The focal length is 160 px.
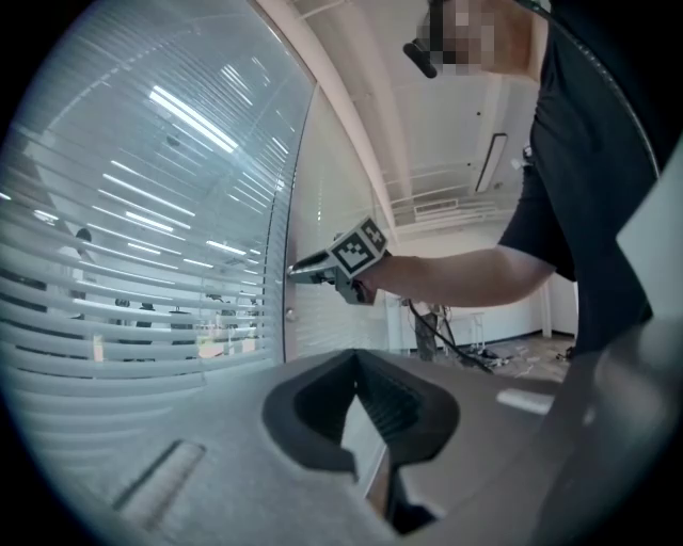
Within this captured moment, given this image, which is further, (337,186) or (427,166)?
(427,166)

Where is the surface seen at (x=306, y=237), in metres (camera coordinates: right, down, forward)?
(-0.109, -0.096, 0.456)

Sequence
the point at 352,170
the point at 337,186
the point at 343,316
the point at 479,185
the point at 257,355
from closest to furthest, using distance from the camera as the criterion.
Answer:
the point at 257,355, the point at 343,316, the point at 337,186, the point at 352,170, the point at 479,185

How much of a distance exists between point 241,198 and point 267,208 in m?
0.067

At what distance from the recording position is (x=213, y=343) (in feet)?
0.652

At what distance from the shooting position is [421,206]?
289.6 centimetres

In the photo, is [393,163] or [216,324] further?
[393,163]

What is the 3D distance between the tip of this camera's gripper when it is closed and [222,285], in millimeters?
245

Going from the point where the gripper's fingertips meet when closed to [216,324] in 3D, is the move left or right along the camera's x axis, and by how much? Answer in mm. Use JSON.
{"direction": "left", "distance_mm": 212}

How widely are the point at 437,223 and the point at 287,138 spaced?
3345mm

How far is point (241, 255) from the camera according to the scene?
0.271 m

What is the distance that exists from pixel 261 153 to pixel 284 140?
130 mm

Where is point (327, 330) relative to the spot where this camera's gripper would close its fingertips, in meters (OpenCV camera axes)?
(-0.062, 0.132, 0.369)

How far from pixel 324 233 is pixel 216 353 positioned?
0.465 m

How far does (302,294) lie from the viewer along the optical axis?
40.0cm

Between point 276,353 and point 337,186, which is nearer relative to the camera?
point 276,353

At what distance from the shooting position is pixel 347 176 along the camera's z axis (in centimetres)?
88.1

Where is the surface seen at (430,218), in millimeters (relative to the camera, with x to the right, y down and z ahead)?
(1735, -1052, 2952)

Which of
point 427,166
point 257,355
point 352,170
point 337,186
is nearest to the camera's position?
point 257,355

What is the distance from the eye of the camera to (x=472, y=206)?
2619 mm

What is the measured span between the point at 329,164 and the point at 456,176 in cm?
312.6

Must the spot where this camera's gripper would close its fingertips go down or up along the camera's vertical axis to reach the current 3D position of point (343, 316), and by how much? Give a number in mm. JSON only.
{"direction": "down", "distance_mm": 120}

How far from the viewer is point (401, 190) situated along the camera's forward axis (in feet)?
9.941

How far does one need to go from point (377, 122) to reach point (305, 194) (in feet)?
7.565

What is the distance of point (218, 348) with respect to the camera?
0.204 metres

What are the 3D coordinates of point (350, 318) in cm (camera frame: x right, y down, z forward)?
(2.5, 20.1, 65.2)

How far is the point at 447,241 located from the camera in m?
3.163
